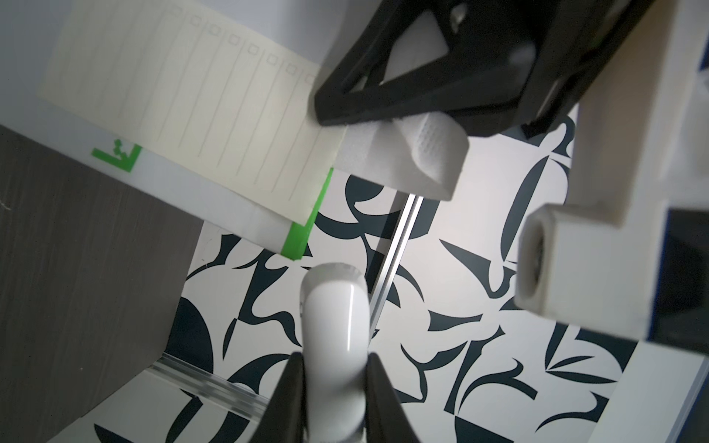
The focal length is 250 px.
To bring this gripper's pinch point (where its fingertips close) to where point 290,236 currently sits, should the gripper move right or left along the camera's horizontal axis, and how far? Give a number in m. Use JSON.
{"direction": "left", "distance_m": 0.027}

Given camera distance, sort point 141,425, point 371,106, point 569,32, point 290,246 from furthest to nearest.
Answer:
point 141,425, point 290,246, point 371,106, point 569,32

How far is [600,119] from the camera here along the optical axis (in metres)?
0.08

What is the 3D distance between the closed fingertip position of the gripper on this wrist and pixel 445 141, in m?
0.09

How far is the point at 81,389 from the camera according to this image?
37.4 centimetres

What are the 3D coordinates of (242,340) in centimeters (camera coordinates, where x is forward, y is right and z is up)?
(58.3, -23.4, -25.7)

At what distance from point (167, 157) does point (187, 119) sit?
0.065 ft

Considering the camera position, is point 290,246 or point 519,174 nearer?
point 290,246

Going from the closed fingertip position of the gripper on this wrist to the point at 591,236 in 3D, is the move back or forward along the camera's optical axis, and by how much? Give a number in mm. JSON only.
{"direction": "back", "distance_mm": 34}

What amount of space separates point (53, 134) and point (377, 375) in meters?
0.18

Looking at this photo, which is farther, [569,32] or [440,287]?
[440,287]

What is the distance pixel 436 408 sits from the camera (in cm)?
56.8

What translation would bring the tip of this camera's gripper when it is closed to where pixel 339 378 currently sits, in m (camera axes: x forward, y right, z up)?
(-0.009, -0.001, 0.000)

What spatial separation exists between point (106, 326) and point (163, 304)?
0.12m

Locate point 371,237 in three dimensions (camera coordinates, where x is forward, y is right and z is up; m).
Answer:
(0.554, 0.066, -0.029)

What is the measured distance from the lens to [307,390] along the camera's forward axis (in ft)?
0.29

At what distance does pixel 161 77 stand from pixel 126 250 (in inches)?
13.74

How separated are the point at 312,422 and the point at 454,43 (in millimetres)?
134

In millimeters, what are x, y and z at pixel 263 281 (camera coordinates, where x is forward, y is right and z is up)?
(569, -180, -123)

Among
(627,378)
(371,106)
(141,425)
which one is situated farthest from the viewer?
(627,378)

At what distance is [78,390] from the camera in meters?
0.37

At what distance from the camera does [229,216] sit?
0.12m

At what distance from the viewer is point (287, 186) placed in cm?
12.3

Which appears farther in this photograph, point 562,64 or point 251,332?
point 251,332

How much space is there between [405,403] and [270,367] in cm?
32.4

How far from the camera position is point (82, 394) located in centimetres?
38.0

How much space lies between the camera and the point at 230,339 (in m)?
0.58
